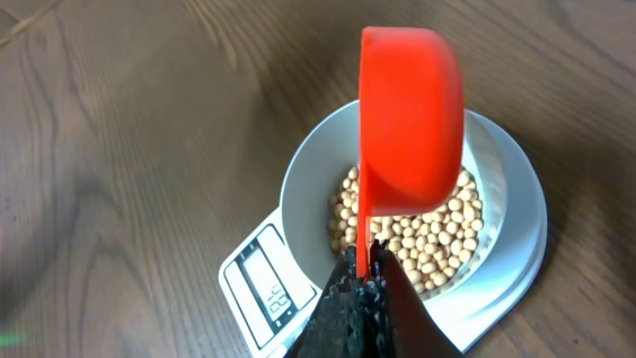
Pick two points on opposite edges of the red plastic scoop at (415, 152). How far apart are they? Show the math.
Real size ≈ 2.8 cm
Edges: (360, 151), (460, 153)
Size in the image = sqrt((460 - 360)^2 + (153 - 151)^2) = 100 px
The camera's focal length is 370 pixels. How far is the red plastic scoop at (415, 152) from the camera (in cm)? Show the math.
Depth = focal length * real size / size in the image = 370 * 2.8 / 100 = 10.4 cm
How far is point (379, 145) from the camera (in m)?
0.097
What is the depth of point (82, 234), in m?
0.370
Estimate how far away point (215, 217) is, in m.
0.322
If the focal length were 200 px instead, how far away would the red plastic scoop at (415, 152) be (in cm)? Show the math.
Depth = focal length * real size / size in the image = 200 * 2.8 / 100 = 5.6 cm
